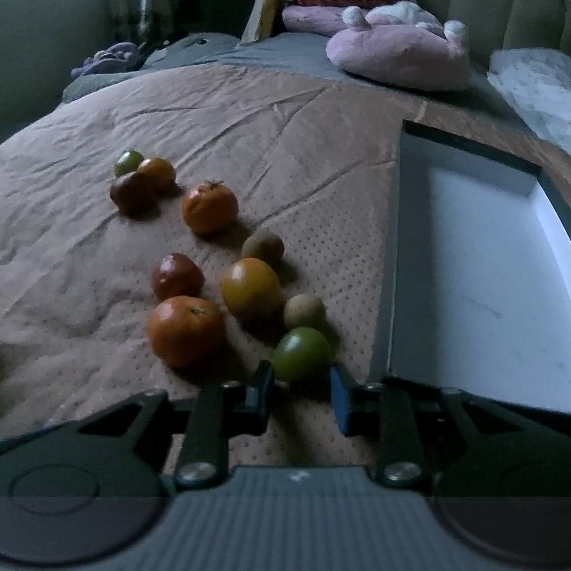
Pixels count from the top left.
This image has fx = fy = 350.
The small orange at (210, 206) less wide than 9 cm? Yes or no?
yes

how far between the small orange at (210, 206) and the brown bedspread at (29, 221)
16.6 cm

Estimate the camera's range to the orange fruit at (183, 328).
15.4 cm

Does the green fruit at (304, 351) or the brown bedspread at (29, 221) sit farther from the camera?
the brown bedspread

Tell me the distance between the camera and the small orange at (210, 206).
22.3 cm

